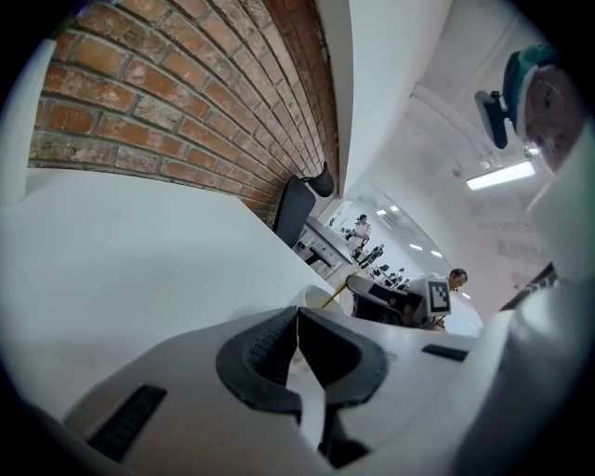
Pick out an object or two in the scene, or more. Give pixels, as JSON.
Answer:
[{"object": "cup", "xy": [316, 300]}]

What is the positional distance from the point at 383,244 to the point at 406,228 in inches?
39.25

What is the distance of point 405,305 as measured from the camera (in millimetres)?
185

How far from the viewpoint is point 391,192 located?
8.749 feet

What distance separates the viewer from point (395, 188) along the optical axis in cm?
262.1

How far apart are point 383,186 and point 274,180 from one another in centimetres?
289.0

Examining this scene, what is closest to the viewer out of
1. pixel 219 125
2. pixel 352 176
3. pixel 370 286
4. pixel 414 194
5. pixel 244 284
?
pixel 370 286

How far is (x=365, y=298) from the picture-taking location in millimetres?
206

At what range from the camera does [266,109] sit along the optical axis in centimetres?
39.0

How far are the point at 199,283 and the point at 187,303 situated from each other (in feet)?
0.144

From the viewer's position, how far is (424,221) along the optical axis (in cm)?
249.1

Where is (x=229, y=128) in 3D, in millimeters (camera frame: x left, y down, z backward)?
(218, -346, -355)

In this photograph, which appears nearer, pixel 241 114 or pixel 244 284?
pixel 244 284

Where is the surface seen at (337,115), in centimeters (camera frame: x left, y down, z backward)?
(-24.5, -76.7, -70.5)

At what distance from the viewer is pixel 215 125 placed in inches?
12.24

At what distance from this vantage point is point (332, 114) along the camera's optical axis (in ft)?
2.199

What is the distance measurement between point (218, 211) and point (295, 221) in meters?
0.653

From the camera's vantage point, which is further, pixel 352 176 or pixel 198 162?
pixel 352 176
